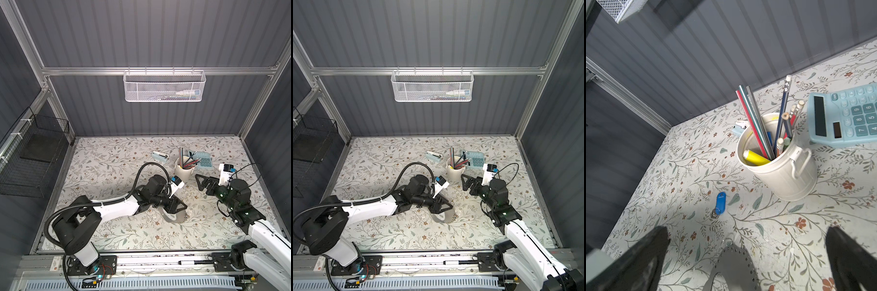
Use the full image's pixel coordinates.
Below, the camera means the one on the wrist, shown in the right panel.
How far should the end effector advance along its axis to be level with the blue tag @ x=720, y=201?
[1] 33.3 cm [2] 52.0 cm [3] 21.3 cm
3

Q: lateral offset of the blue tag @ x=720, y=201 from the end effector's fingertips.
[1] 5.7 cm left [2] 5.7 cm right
1

